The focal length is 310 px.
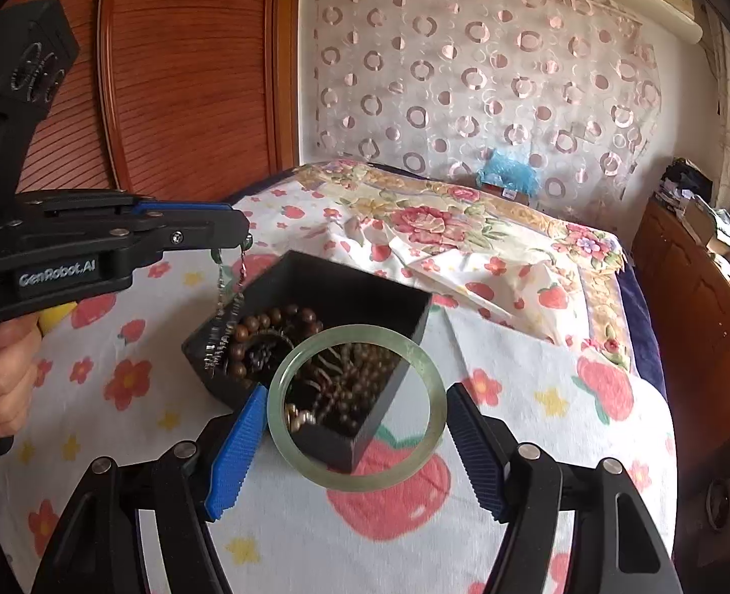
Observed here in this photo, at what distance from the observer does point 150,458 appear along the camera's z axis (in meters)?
0.162

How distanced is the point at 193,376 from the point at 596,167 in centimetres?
210.0

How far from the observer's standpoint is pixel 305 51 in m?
1.656

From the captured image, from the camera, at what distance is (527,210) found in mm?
1128

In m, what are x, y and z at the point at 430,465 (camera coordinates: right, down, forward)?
(0.044, 0.109, 0.179)

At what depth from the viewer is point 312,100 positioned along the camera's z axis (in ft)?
6.218

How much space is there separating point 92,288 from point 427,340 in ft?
0.796

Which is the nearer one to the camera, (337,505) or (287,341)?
(337,505)

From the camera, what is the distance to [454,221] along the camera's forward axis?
1.063 m

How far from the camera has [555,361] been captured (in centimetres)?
24.5

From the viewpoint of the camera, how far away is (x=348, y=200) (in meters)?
1.126

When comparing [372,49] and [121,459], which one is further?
[372,49]

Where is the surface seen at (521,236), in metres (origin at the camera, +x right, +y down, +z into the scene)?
(0.560, -0.219, 1.003)

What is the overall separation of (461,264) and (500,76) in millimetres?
1427

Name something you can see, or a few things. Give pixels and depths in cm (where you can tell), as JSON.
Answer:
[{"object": "pale green jade bangle", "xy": [373, 482]}, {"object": "wooden headboard", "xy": [182, 96], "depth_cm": 69.8}, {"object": "strawberry-print cloth", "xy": [509, 373], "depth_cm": 23.6}, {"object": "black box", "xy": [348, 287], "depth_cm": 24.8}]

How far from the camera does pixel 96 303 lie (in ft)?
0.922
